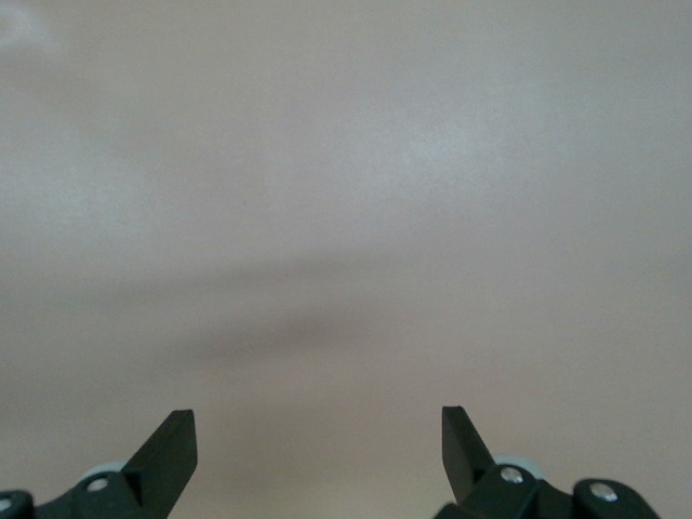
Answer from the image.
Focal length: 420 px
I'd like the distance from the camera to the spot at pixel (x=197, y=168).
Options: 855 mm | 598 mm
598 mm
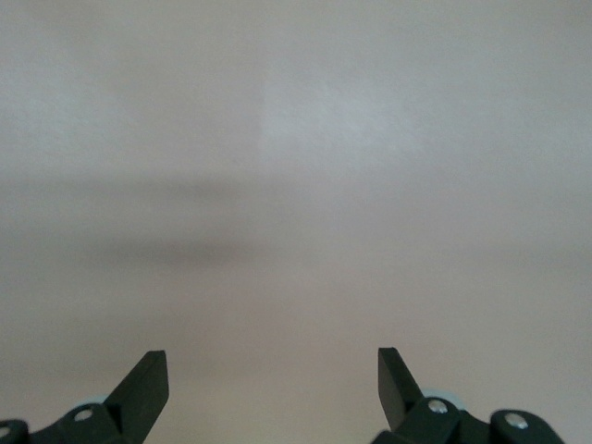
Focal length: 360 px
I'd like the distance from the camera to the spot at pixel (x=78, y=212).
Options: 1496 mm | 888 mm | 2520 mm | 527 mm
527 mm
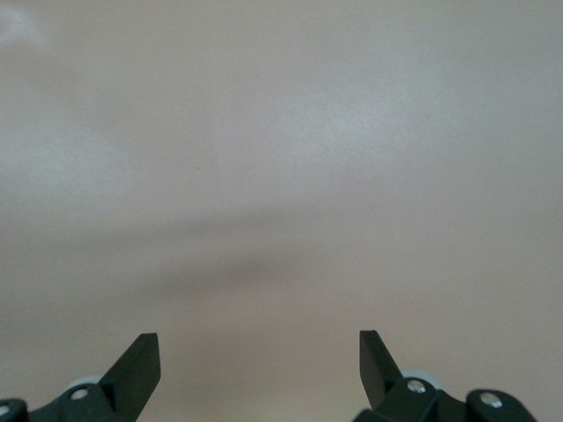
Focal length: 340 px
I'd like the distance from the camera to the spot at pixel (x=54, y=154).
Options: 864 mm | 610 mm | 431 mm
610 mm
